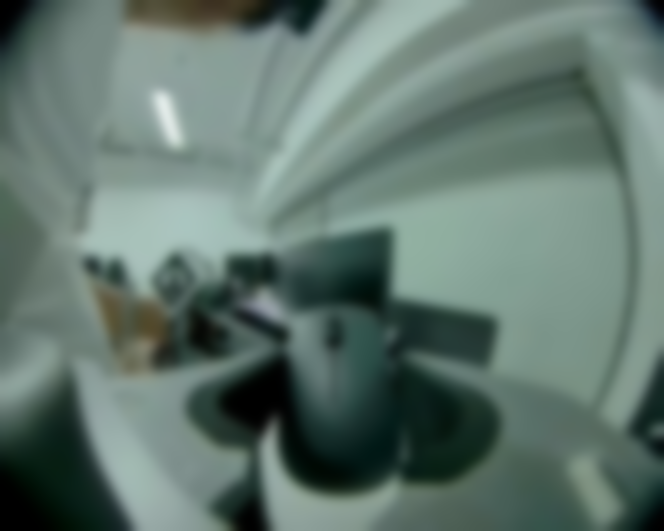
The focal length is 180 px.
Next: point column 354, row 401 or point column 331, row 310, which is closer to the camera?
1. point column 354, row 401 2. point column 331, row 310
1.
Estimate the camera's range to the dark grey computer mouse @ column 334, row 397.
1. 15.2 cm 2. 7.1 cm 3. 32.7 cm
2.
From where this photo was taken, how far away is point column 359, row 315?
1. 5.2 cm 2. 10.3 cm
2.
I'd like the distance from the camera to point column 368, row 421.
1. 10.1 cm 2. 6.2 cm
2.
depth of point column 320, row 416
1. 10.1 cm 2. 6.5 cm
2.
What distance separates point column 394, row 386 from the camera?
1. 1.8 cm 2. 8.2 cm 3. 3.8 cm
2.
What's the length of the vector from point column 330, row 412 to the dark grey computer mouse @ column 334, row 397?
0.7 cm.
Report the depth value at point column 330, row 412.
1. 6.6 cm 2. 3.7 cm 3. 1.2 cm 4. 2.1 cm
1.
